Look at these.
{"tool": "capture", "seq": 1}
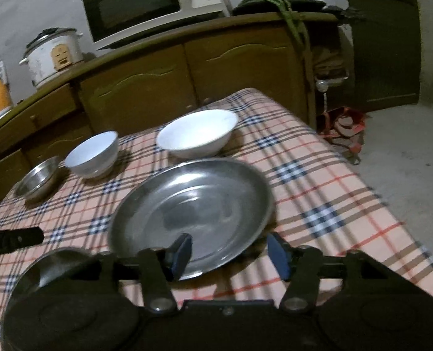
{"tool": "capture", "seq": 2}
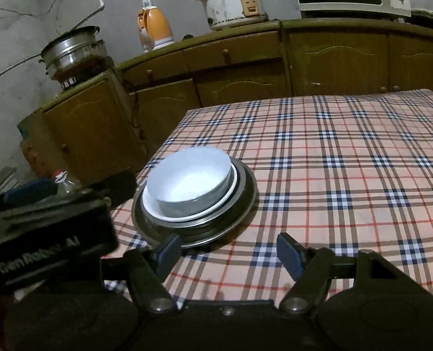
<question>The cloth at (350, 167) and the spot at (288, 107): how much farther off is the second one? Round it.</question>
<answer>Approximately 24 centimetres.</answer>
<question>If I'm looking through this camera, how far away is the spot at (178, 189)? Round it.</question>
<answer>33 centimetres from the camera.</answer>
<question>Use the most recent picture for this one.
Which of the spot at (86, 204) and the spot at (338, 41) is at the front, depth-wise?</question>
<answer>The spot at (86, 204) sits closer.</answer>
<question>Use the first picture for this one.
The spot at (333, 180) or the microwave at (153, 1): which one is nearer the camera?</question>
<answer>The spot at (333, 180) is the nearer one.</answer>
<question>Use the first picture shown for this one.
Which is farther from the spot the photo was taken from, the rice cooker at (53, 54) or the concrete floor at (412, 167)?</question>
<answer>The concrete floor lies farther out.</answer>
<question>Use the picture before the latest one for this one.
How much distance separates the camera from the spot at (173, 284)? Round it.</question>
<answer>Looks like 21 centimetres.</answer>
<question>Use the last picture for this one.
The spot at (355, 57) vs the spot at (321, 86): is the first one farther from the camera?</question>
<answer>No</answer>
